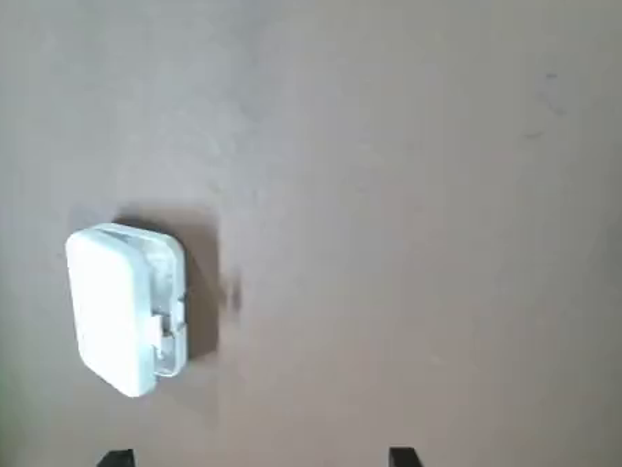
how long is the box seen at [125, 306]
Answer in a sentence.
I'd put the box seen at [125, 306] at 11.8 centimetres.
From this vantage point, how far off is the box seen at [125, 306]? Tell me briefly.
About 34.6 centimetres.
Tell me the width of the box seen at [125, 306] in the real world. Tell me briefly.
Maybe 7.7 centimetres.
